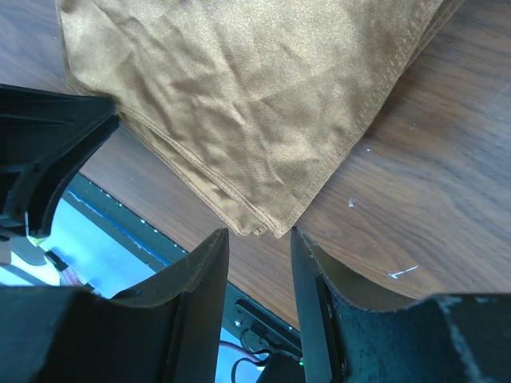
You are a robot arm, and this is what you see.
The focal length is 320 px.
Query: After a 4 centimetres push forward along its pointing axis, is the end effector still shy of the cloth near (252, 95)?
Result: Yep.
